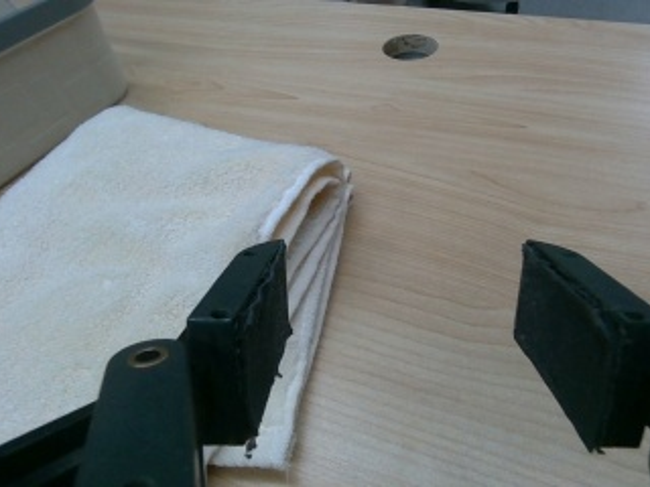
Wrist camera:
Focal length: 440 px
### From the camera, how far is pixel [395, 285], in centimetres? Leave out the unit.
22.2

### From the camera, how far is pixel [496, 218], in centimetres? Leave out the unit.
24.1

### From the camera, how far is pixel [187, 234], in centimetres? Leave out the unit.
20.4

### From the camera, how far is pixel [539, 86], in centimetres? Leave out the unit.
31.9

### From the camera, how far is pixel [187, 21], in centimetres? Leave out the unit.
49.1

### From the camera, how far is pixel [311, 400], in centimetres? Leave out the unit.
18.9

